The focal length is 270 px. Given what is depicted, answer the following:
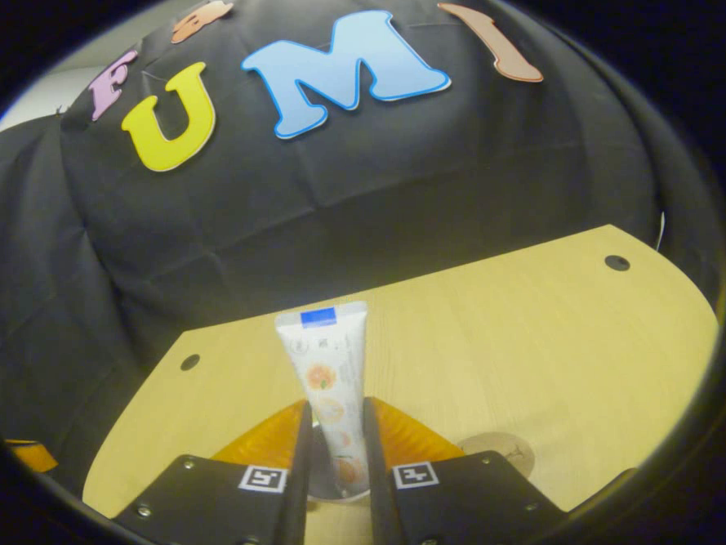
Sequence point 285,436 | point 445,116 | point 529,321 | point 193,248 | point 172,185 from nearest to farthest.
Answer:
point 285,436 < point 529,321 < point 445,116 < point 172,185 < point 193,248

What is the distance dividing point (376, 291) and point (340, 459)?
428mm

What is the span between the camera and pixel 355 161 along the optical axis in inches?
17.16

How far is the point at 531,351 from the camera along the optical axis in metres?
0.261

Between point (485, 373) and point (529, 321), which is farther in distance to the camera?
point (529, 321)

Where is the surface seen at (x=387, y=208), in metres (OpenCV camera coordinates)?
(0.047, -0.135, 0.474)

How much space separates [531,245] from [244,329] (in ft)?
2.185

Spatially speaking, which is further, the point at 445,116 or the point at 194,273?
the point at 194,273

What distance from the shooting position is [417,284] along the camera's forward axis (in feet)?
1.649

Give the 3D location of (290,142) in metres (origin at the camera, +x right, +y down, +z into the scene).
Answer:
(-0.128, -0.280, 0.421)

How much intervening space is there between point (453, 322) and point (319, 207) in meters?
0.330

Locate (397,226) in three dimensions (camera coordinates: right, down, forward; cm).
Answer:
(6.6, -9.9, 48.9)

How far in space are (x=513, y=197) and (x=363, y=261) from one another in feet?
1.153

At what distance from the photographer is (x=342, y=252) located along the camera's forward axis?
20.46 inches

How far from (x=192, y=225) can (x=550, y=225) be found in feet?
2.686

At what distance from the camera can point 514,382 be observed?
0.231 meters

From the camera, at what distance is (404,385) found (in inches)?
11.21

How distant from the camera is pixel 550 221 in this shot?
1.534ft

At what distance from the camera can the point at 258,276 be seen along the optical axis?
0.554m

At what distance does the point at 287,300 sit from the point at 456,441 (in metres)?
0.483

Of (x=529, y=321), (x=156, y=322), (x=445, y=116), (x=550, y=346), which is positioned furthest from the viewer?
(x=156, y=322)

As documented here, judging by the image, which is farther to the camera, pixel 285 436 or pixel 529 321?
pixel 529 321

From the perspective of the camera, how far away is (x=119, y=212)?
1.508 feet
